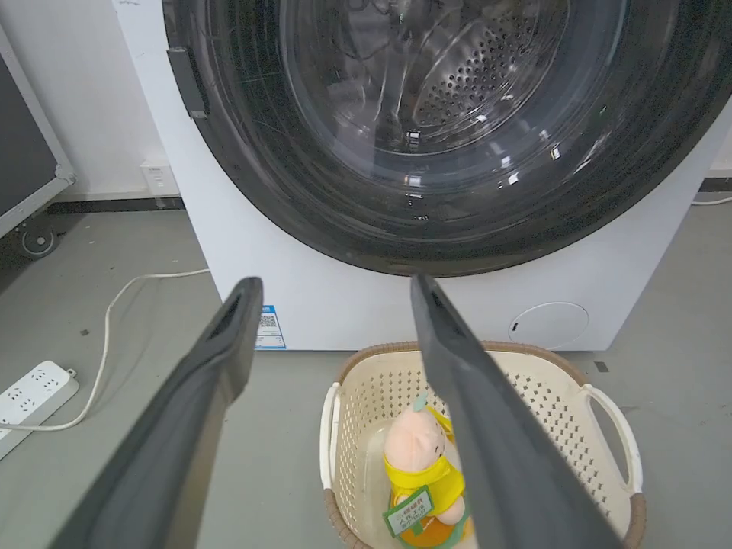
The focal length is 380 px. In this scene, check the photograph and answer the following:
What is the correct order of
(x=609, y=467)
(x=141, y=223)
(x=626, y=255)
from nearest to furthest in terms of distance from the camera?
(x=609, y=467) → (x=626, y=255) → (x=141, y=223)

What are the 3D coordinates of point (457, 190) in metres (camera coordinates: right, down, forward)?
(0.103, -0.095, 0.424)

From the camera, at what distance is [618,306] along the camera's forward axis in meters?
0.54

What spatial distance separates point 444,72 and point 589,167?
0.17 metres

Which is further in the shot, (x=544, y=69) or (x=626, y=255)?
(x=626, y=255)

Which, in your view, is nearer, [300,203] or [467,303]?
[300,203]

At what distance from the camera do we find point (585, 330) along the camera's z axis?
1.890 ft

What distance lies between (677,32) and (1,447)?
98.2cm

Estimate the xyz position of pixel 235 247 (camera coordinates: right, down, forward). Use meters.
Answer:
(-0.175, -0.036, 0.488)

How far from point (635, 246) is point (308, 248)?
0.41m

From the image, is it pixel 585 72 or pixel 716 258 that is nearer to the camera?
pixel 585 72

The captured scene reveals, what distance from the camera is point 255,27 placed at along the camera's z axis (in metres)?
0.33

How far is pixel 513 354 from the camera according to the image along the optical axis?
1.569ft

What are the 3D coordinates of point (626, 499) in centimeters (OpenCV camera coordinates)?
(23.8, 20.6, 34.5)

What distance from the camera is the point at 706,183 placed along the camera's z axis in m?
0.98

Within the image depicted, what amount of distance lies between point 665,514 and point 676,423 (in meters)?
0.14

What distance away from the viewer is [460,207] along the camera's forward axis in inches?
16.10

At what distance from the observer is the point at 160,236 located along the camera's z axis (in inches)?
39.35

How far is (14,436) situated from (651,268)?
38.51 inches

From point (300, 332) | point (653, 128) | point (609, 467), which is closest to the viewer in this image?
point (653, 128)

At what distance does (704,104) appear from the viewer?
313 millimetres

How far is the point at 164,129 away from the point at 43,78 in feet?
2.72

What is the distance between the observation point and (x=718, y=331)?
2.178ft
